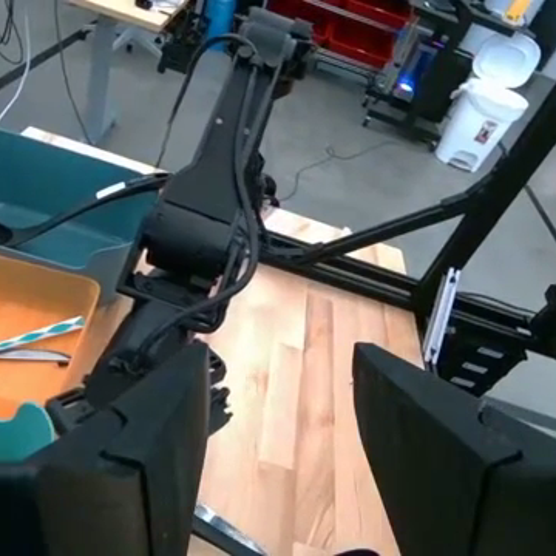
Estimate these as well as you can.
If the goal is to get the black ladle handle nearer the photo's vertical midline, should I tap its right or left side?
Left.

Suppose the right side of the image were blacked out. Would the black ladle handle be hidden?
No.

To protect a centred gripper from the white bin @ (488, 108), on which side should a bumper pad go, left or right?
Right.

